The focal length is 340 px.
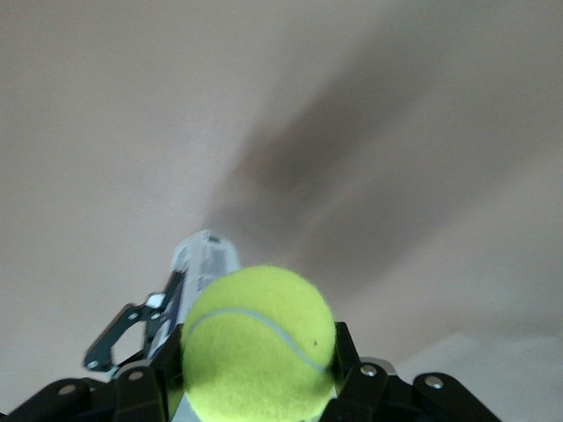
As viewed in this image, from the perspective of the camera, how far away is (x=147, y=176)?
0.459 metres

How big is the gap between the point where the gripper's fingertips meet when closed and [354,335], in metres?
0.483

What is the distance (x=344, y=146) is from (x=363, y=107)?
0.161 feet

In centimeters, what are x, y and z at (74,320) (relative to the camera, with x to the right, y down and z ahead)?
(-44.1, 22.8, 71.0)

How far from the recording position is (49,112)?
0.422 m

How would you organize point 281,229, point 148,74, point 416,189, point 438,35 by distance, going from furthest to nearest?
1. point 281,229
2. point 416,189
3. point 148,74
4. point 438,35

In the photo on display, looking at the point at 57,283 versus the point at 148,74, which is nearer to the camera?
the point at 148,74

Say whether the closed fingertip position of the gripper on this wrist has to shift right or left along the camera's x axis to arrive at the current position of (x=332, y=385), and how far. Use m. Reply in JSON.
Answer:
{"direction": "right", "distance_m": 0.029}

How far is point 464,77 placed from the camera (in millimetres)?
330

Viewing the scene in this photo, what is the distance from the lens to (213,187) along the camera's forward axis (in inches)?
17.91

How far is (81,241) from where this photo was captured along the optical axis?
0.556 meters

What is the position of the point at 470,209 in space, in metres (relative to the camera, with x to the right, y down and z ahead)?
(0.230, -0.003, 0.417)

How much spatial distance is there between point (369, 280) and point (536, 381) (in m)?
0.383

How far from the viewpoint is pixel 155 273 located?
579 millimetres

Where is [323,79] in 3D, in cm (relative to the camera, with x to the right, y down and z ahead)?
(4.1, -13.8, 35.2)

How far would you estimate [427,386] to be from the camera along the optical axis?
0.332 ft

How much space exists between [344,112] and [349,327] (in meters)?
0.383

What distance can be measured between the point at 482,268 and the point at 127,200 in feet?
1.677

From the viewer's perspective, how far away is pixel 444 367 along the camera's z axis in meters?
0.618

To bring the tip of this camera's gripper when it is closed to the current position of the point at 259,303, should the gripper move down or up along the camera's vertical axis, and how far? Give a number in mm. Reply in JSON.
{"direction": "up", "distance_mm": 26}

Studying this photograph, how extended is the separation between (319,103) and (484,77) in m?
0.161

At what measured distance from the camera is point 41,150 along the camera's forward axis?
45.9cm

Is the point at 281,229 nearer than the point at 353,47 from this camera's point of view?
No

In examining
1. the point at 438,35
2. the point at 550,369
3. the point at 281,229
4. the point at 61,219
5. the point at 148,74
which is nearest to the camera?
the point at 438,35

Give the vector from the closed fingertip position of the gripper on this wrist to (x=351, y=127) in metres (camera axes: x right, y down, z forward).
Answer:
(0.086, -0.155, 0.214)

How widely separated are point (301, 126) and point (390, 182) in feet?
0.418

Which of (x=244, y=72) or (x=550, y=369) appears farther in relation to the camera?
(x=550, y=369)
